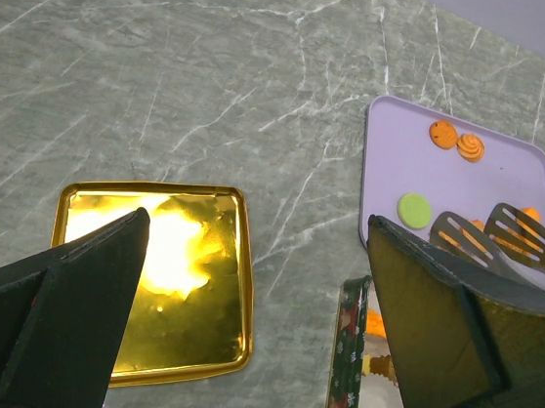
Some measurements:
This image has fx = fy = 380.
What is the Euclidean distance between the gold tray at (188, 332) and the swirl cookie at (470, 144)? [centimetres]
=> about 43.2 centimetres
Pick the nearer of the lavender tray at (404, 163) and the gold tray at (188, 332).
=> the gold tray
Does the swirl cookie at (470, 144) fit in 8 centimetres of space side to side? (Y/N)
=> Y
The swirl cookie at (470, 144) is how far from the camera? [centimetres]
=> about 52.1 centimetres
